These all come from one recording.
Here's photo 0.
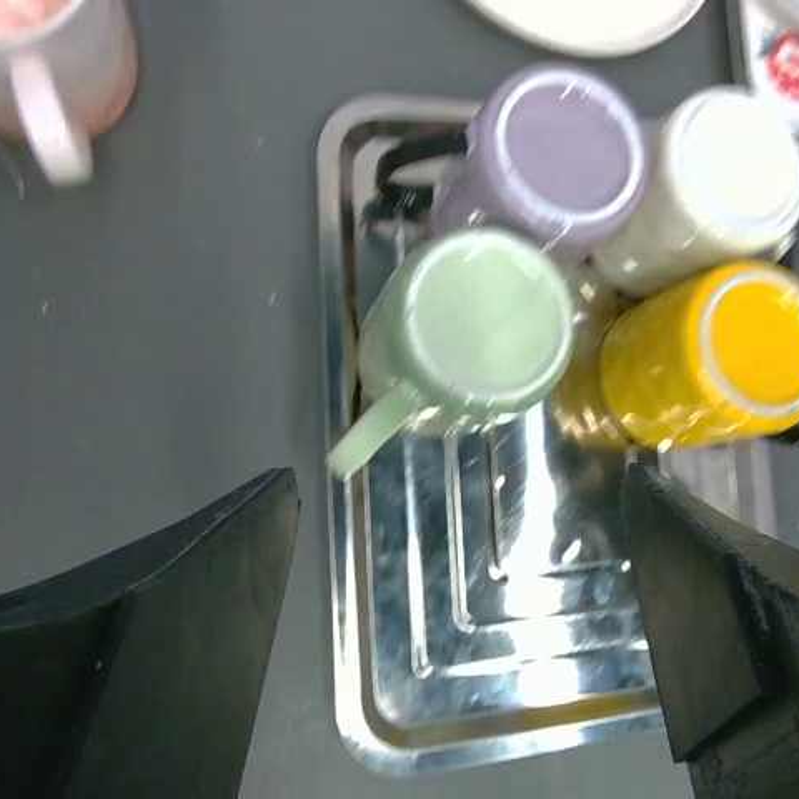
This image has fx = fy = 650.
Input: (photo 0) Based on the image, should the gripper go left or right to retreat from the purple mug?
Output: Left
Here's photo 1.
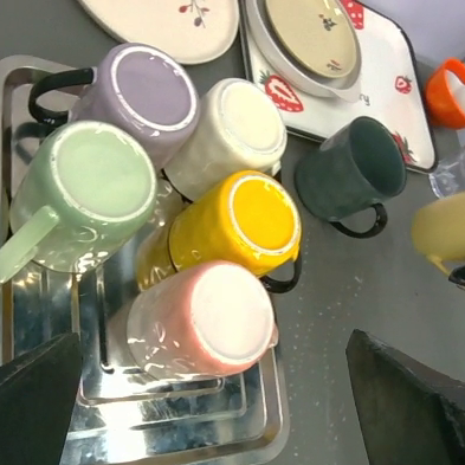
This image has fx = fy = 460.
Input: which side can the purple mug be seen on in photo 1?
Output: Left
